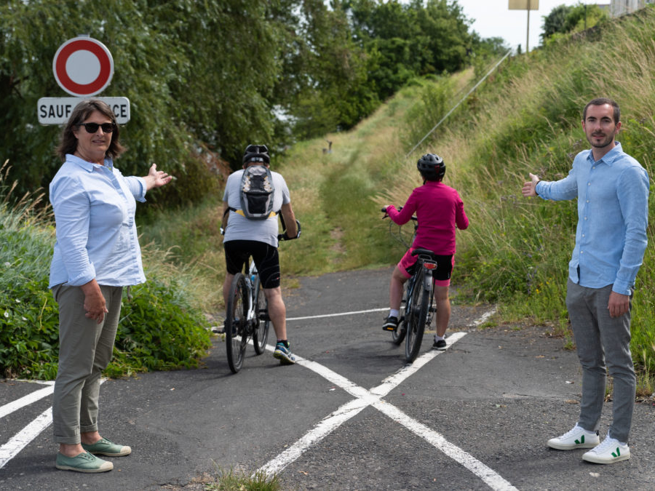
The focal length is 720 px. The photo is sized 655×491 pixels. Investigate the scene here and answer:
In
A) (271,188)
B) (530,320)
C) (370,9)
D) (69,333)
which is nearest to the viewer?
(69,333)

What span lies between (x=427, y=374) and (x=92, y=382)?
309cm

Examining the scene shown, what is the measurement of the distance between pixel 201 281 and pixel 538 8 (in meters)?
13.6

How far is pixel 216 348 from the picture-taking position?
7851mm

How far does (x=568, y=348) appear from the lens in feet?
22.6

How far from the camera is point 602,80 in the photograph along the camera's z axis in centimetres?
1216

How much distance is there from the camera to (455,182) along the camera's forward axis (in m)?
13.6

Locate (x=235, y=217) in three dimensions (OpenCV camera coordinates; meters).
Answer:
(-0.84, -0.26, 6.60)

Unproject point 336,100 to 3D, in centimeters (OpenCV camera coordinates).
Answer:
(67, -1064, 5244)

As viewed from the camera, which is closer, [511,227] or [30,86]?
[511,227]

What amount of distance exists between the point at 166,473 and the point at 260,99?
18692 millimetres

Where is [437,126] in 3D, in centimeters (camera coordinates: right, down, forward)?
(343, -372, 2237)

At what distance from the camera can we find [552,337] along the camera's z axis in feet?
24.2

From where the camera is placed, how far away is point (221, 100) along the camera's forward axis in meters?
19.9

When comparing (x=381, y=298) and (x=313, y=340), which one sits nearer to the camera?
(x=313, y=340)

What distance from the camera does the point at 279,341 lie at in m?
6.91

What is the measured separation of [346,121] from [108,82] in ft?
201

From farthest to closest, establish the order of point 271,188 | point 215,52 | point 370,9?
point 370,9, point 215,52, point 271,188

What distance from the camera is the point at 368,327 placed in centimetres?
892

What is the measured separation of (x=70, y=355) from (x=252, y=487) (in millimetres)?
1245

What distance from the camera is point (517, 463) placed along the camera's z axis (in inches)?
166

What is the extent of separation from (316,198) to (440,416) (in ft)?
64.4
